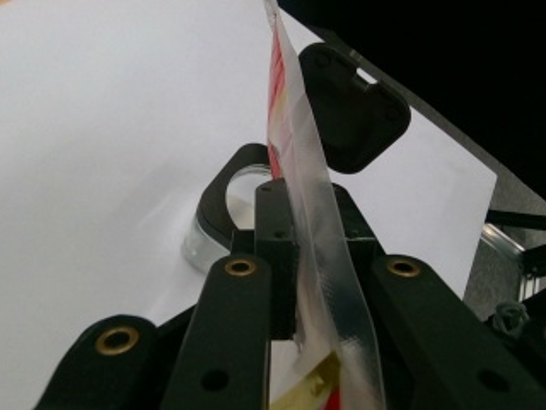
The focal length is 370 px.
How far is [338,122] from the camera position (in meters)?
0.219

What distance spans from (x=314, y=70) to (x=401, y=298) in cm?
16.4

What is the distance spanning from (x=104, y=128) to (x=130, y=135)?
0.021m

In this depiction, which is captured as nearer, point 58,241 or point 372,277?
point 372,277

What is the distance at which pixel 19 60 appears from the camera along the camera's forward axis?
0.302m

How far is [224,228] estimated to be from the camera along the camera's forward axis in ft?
0.715

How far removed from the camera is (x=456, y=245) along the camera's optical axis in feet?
1.289

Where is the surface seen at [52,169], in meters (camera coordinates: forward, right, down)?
(0.275, -0.168, -0.027)

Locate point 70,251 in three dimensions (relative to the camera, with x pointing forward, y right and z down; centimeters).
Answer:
(25.7, -14.3, 3.3)

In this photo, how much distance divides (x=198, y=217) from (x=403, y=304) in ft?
0.566

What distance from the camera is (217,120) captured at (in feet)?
1.148

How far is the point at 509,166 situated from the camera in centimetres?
131.6

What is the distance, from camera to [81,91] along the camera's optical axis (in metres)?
0.311

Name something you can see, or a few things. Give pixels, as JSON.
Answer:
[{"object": "clear jar", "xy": [227, 214]}]

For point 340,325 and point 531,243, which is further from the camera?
point 531,243

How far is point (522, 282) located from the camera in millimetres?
1397

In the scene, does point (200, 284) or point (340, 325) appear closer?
point (340, 325)

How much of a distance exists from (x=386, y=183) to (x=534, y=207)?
1.459 metres
